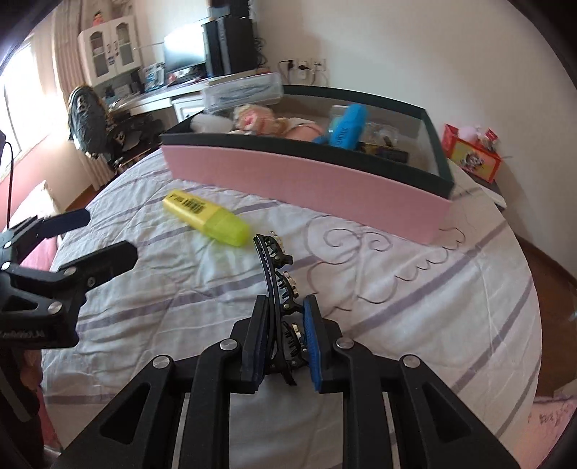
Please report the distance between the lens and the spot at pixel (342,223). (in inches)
6.7 in
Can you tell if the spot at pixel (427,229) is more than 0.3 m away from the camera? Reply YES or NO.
NO
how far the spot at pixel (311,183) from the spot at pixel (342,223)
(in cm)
4.0 cm
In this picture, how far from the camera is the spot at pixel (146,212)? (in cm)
19.5 cm
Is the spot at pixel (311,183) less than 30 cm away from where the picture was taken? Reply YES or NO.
YES
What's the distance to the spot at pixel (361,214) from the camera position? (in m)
0.161 m
